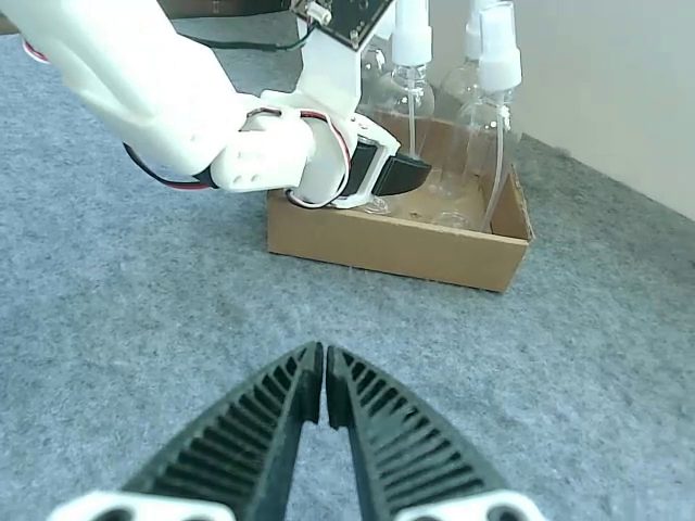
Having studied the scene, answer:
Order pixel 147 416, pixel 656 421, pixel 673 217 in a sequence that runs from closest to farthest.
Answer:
pixel 147 416
pixel 656 421
pixel 673 217

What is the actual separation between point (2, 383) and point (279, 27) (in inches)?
21.79

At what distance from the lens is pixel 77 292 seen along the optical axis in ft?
0.845

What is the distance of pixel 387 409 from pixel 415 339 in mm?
170

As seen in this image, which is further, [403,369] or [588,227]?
[588,227]

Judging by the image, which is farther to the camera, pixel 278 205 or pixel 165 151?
pixel 278 205

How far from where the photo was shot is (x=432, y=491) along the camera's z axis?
80 mm

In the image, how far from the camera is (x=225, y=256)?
29.5cm

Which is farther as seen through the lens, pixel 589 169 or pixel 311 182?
pixel 589 169

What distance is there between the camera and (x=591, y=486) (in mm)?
218

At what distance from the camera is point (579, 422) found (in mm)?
242

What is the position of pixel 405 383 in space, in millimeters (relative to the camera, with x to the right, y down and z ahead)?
(23, 61, 245)

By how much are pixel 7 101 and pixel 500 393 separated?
430 mm

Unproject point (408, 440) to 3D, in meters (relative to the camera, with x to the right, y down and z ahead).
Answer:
(0.009, 0.033, 0.091)

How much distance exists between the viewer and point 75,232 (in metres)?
0.291

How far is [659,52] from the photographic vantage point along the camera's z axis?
0.390 metres

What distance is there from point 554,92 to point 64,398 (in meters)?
0.456

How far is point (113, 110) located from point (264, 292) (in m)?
0.136

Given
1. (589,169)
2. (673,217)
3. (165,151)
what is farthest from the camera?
(589,169)

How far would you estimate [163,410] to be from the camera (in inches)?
8.47

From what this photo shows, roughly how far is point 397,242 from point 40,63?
398 millimetres

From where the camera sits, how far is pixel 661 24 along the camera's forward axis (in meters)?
0.382

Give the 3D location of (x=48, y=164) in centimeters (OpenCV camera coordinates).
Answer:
(-21.4, -6.6, 33.8)
